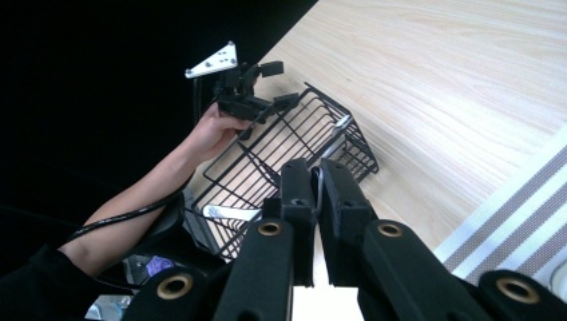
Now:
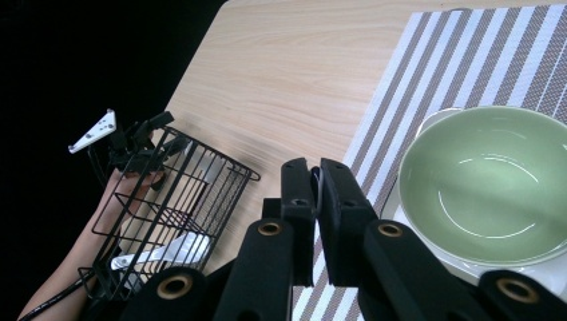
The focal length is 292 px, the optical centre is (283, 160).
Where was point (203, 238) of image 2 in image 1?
hidden
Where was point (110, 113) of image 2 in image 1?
[231, 45]
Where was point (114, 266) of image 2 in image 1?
[206, 213]
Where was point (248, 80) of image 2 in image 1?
[380, 56]
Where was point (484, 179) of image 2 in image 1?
out of view
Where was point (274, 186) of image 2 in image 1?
[393, 185]
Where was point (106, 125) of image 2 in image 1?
[227, 58]
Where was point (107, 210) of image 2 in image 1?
[193, 145]
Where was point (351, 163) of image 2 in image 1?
[507, 196]
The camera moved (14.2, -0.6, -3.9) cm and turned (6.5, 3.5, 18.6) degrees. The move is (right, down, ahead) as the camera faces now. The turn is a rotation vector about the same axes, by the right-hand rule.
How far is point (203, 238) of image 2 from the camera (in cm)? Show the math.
Match in image 1: hidden, so can't triangulate
Depth by eye ≈ 39.0 cm
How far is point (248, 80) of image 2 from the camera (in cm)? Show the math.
Match in image 1: (380, 56)
Lens distortion: small
Without the rotation = (380, 56) rotated by (-6.5, -3.5, -18.6) degrees = (327, 72)
Shift in x = 327 − 248 = 79 px
Pixels from centre = 327 − 283 = 44 px
Depth = (focal length × move right − pixels from centre × move ahead) ÷ shift = (292 × 14.2 − 44 × (-3.9)) ÷ 79 = (4146.4 − (-171.6)) ÷ 79 = 4318 ÷ 79 = 54.7 cm
